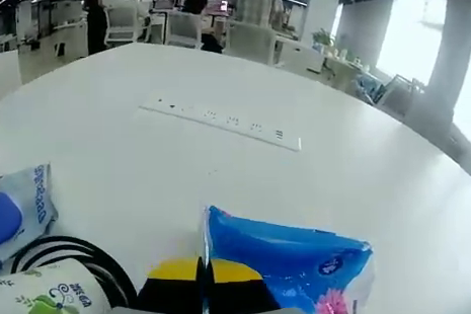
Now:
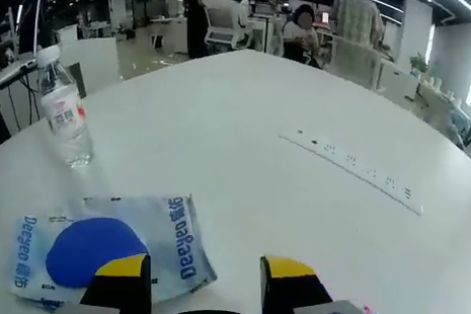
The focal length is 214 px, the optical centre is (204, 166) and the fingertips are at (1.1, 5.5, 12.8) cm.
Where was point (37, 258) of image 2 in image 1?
out of view
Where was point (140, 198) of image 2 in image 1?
[16, 173]
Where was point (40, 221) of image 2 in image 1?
out of view
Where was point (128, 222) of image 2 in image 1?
[6, 192]
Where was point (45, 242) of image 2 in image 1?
out of view
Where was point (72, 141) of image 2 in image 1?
out of view
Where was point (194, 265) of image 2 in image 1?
[45, 209]
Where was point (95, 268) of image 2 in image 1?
out of view
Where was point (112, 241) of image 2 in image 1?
out of view
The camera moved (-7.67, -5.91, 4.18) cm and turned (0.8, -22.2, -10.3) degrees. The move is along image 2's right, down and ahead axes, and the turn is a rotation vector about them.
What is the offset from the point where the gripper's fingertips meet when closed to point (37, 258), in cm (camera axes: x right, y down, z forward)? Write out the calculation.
Same point in image 1: out of view, so can't triangulate
Depth by eye ≈ 15.9 cm
Right of the camera ≈ -17.7 cm
Down from the camera ≈ 9.8 cm
From the fingertips = (right, down, depth) - fingertips = (-17.7, 9.8, 15.9) - (1.1, 5.5, 12.8) = (-18.8, 4.3, 3.1) cm
Between the fingers? no
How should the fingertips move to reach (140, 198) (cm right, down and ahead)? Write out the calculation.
Same point in image 1: (16, 173)
Lens distortion: too large to triangulate
Depth by eye ≈ 22.9 cm
Right of the camera ≈ -7.2 cm
Down from the camera ≈ 3.5 cm
From the fingertips = (right, down, depth) - fingertips = (-7.2, 3.5, 22.9) - (1.1, 5.5, 12.8) = (-8.3, -2.0, 10.1) cm
Between the fingers? no
